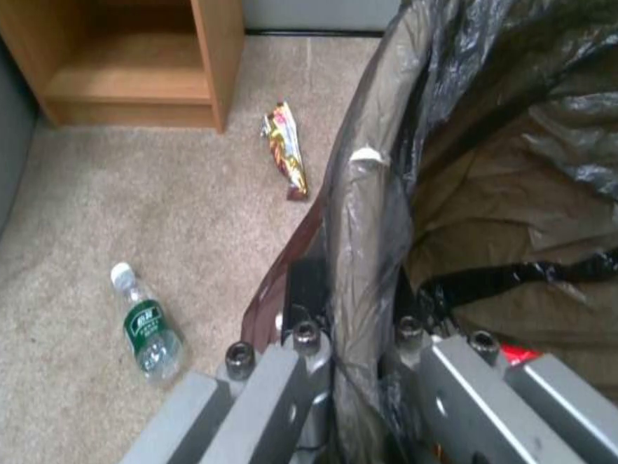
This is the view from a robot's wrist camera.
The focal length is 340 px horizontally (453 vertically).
**The spot at pixel <176, 260> — depth (m)? Just the number.**
0.642

**The spot at pixel <267, 78> — depth (m)? Just the number.**
0.898

**The spot at pixel <112, 10> — depth (m)? Just the number.**
0.933

**The spot at pixel <155, 279> — depth (m)? Just the number.**
0.627

**The spot at pixel <180, 365> — depth (m)? Just the number.**
0.538

**The spot at pixel <205, 79> — depth (m)? Just the number.**
0.792

